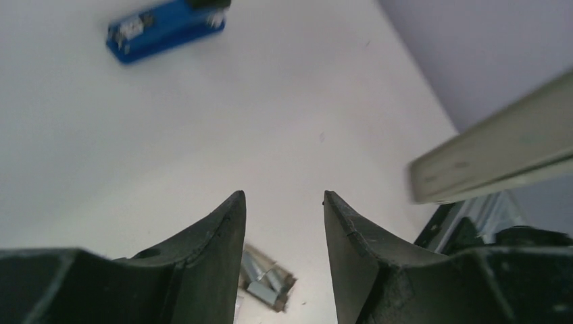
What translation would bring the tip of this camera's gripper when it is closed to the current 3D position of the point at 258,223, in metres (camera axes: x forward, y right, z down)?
(0.191, -0.033, 0.051)

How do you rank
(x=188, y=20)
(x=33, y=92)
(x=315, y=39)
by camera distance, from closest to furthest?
(x=33, y=92), (x=188, y=20), (x=315, y=39)

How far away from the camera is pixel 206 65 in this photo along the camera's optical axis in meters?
0.375

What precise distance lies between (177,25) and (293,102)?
18.3cm

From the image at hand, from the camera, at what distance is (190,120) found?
339mm

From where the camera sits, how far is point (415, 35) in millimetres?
647

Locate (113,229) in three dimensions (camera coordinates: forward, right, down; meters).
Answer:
(0.266, -0.161, 0.060)

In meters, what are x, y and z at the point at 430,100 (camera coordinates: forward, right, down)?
(0.646, 0.316, -0.142)

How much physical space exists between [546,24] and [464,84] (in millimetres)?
156

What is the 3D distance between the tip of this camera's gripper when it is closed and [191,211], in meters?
0.189

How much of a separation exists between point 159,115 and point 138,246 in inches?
5.58

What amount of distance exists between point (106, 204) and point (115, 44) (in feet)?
0.537

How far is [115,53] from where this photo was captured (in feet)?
0.998

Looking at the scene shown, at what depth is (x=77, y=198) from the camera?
0.259m

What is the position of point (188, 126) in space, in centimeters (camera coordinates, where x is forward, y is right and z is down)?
(33.6, -11.5, -4.4)

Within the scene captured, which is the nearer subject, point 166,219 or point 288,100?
point 166,219

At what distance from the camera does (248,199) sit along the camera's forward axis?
34.4 centimetres

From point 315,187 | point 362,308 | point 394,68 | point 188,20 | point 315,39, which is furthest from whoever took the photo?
point 394,68

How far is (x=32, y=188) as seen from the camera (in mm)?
245

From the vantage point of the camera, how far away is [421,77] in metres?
0.655

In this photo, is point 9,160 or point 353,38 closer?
point 9,160

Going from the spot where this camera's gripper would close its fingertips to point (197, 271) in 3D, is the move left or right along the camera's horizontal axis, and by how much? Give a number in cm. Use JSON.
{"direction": "left", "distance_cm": 2.0}

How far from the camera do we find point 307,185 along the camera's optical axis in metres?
0.394

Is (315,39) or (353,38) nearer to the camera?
(315,39)

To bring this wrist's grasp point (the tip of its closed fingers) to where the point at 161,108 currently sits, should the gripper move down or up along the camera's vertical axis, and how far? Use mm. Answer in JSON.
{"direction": "up", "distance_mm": 81}

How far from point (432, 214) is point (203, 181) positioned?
405mm

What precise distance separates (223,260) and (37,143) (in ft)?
0.863
